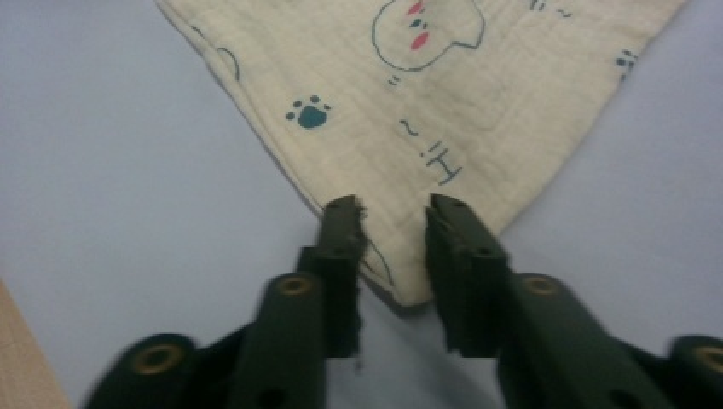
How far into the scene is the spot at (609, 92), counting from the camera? 5.5 inches
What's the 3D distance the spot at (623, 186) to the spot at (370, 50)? 4.4 inches
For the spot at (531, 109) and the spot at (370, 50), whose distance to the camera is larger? the spot at (370, 50)
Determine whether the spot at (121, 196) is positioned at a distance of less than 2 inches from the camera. no
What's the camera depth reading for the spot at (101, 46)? 6.8 inches
